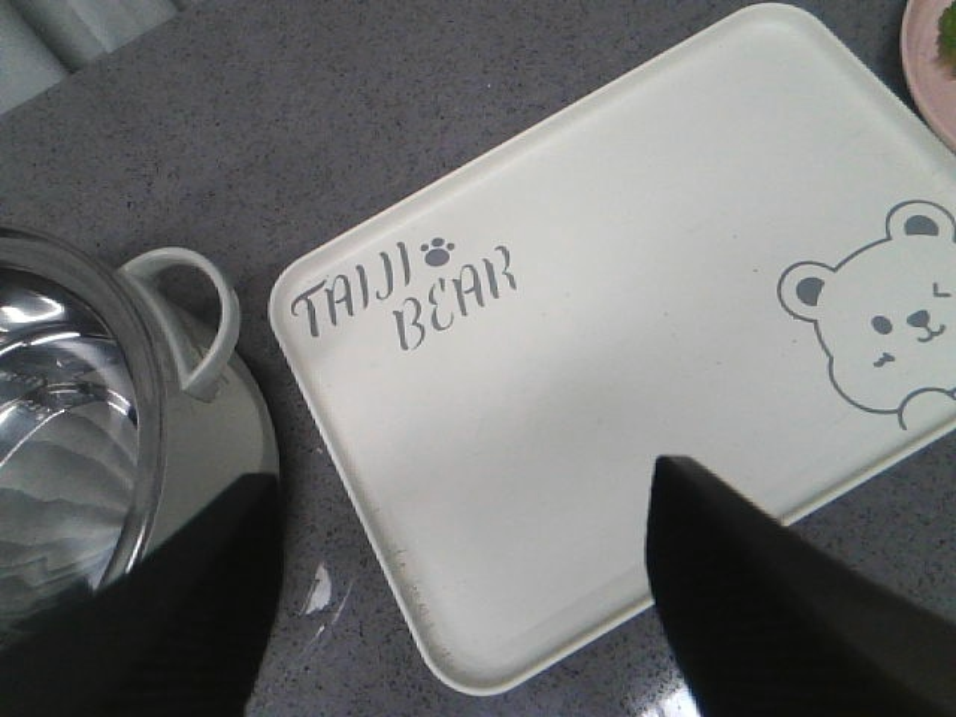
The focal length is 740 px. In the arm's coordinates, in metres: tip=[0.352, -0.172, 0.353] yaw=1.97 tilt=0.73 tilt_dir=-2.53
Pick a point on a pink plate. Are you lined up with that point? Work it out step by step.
Pink plate: pixel (931, 75)
Where the gripper would land if lowered straight down: (547, 560)
Gap right in the picture ≈ 0.223 m
Gap up in the picture ≈ 0.260 m
Picture right, in the arm's axes = (cos(yaw), sin(yaw)) = (cos(1.97), sin(1.97)) = (-0.389, 0.921)
Picture up, in the arm's axes = (-sin(yaw), cos(yaw)) = (-0.921, -0.389)
Move = gap right · picture right + gap up · picture up = 0.223 · (-0.389, 0.921) + 0.260 · (-0.921, -0.389) = (-0.326, 0.104) m
Goal = tip + move = (0.352, -0.172) + (-0.326, 0.104) = (0.026, -0.068) m
Length of the move = √((-0.326)² + 0.104²) = 0.342 m
Lined up (within 0.02 m)? 0.342 ≥ 0.02, so no
